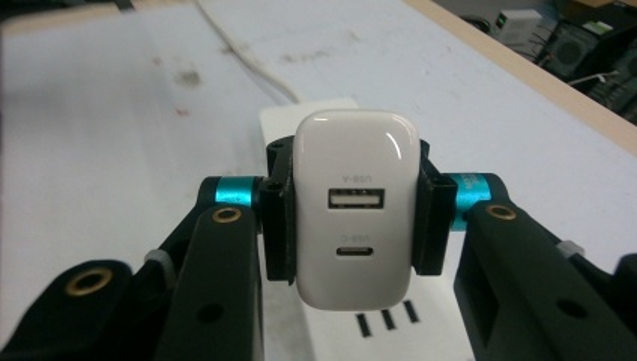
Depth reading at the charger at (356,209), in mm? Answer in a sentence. Along the camera's viewing axis, the charger at (356,209) is 88 millimeters out.
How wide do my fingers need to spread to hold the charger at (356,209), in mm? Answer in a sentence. The physical width of the charger at (356,209) comes out to 32 millimeters.
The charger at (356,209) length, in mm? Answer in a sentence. The longest side of the charger at (356,209) is approximately 57 millimeters.
